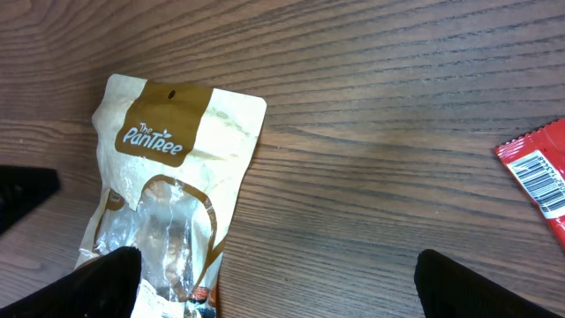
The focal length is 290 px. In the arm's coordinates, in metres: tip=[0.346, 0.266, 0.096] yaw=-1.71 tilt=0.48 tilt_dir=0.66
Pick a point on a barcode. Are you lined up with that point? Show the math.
Barcode: at (540, 179)
Where the gripper would land: (334, 195)
Offset right in the picture ≈ 0.107 m
Offset up in the picture ≈ 0.019 m
Picture right, in the arm's axes = (cos(yaw), sin(yaw)) = (cos(-1.71), sin(-1.71)) = (-0.139, -0.990)
Picture up, in the arm's axes = (-sin(yaw), cos(yaw)) = (0.990, -0.139)
Move = offset right × picture right + offset up × picture up = 0.107 × (-0.139, -0.990) + 0.019 × (0.990, -0.139) = (0.004, -0.109) m
New position = tip + move = (0.346, 0.266) + (0.004, -0.109) = (0.350, 0.157) m
Distance to move = √(0.004² + (-0.109)²) = 0.109 m
Lined up (within 0.02 m)? 0.109 ≥ 0.02, so no
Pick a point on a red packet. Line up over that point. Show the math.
Red packet: at (532, 155)
Where the gripper would land: (334, 195)
Offset right in the picture ≈ 0.104 m
Offset up in the picture ≈ 0.032 m
Picture right, in the arm's axes = (cos(yaw), sin(yaw)) = (cos(-1.71), sin(-1.71)) = (-0.139, -0.990)
Picture up, in the arm's axes = (-sin(yaw), cos(yaw)) = (0.990, -0.139)
Move = offset right × picture right + offset up × picture up = 0.104 × (-0.139, -0.990) + 0.032 × (0.990, -0.139) = (0.017, -0.107) m
New position = tip + move = (0.346, 0.266) + (0.017, -0.107) = (0.363, 0.159) m
Distance to move = √(0.017² + (-0.107)²) = 0.108 m
Already lined up (within 0.02 m)? 0.108 ≥ 0.02, so no
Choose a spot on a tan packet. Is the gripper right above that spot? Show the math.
Tan packet: at (177, 129)
Where the gripper would land: (334, 195)
Offset right in the picture ≈ -0.120 m
Offset up in the picture ≈ 0.044 m
Picture right, in the arm's axes = (cos(yaw), sin(yaw)) = (cos(-1.71), sin(-1.71)) = (-0.139, -0.990)
Picture up, in the arm's axes = (-sin(yaw), cos(yaw)) = (0.990, -0.139)
Move = offset right × picture right + offset up × picture up = -0.120 × (-0.139, -0.990) + 0.044 × (0.990, -0.139) = (0.060, 0.113) m
New position = tip + move = (0.346, 0.266) + (0.060, 0.113) = (0.406, 0.379) m
Distance to move = √(0.060² + 0.113²) = 0.128 m
Lined up (within 0.02 m)? 0.128 ≥ 0.02, so no
